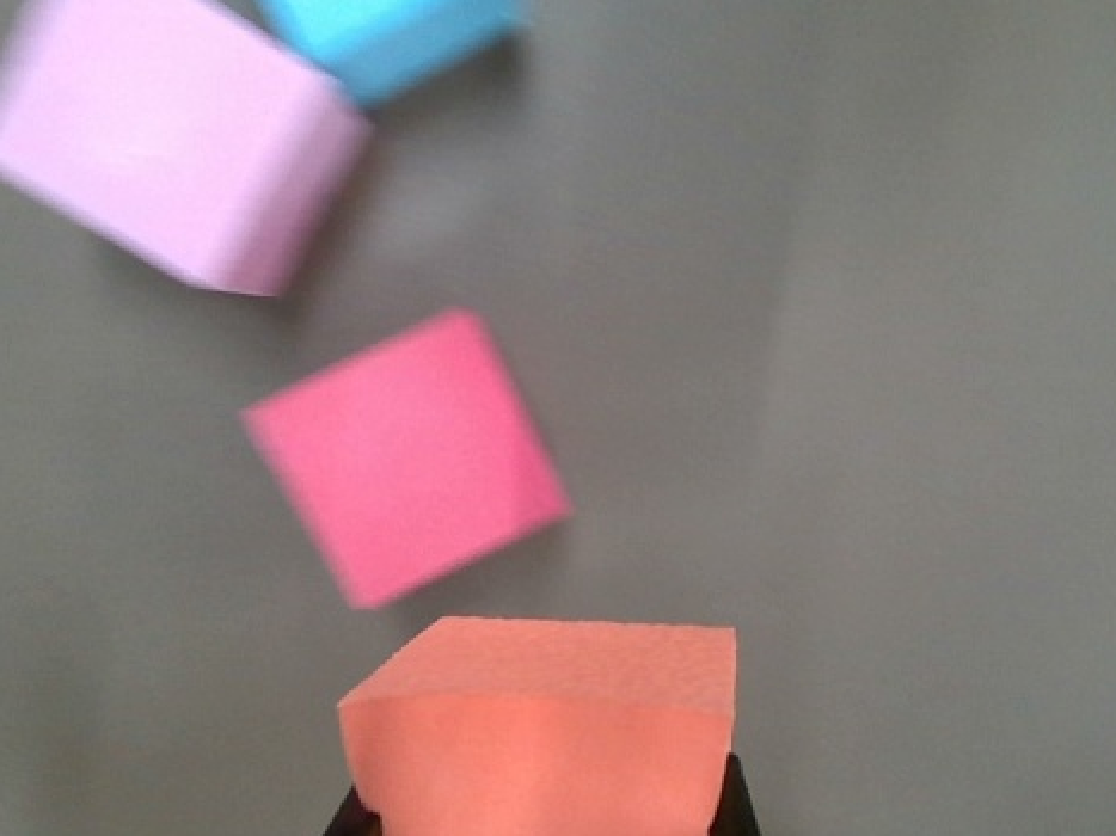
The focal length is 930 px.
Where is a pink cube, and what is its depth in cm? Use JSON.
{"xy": [142, 111], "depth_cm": 21.9}
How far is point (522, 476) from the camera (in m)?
0.244
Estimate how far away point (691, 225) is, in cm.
29.6
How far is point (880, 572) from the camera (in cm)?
32.2
